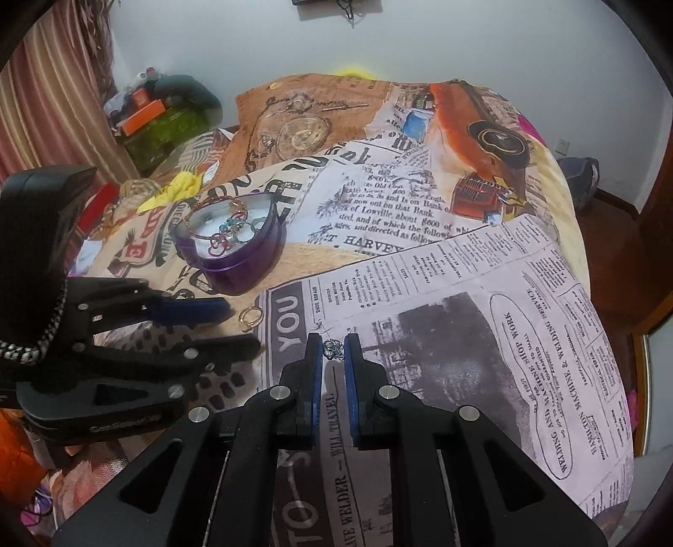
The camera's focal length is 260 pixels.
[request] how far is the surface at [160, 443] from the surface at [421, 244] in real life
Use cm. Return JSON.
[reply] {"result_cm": 20.6}
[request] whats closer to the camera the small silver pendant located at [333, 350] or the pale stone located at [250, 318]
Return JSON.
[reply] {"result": "small silver pendant"}
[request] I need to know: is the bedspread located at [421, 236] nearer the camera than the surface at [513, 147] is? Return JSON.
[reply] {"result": true}
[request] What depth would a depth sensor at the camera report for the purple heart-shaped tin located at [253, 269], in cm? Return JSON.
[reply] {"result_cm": 19.4}
